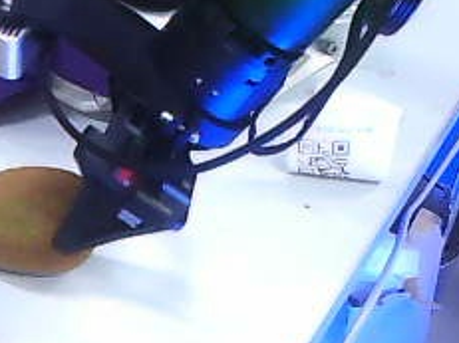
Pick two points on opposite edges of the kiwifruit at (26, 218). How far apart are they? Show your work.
True span ≈ 5.7 cm
Edges: (20, 169), (34, 273)
Span in pixels = √((34 − 20)² + (273 − 169)²) = 105 px
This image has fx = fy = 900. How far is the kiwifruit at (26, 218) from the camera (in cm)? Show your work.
Distance = focal length × true span / span in pixels = 900 × 5.7 / 105 = 48.9 cm
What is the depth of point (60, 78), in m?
0.593
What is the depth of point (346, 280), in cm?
49.6
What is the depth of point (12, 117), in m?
0.596
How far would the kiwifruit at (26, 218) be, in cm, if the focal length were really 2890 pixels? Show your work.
Distance = focal length × true span / span in pixels = 2890 × 5.7 / 105 = 156.9 cm
